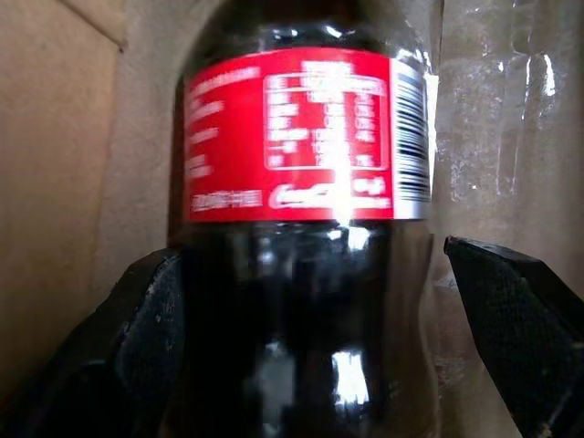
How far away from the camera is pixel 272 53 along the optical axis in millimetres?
72

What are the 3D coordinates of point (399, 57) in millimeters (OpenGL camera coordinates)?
(24, 35, -77)

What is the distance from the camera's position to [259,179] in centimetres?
7.4

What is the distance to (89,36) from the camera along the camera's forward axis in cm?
9.0

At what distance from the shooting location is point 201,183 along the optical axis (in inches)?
3.23

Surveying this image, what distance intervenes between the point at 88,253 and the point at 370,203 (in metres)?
0.070

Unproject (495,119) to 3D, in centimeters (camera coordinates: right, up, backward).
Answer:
(7.1, 3.4, -12.1)

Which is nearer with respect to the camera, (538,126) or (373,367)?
(373,367)

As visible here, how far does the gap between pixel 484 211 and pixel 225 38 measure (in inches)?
3.81

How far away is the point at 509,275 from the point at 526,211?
0.055 meters

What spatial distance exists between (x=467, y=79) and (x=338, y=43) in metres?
0.076

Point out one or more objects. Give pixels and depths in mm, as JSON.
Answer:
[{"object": "red label", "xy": [301, 137], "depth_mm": 72}]

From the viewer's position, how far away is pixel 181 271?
0.082 meters

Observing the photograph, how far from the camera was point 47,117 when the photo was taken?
80 millimetres

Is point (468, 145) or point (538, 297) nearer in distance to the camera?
point (538, 297)

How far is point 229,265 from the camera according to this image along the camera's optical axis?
0.074 m

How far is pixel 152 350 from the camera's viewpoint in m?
0.070
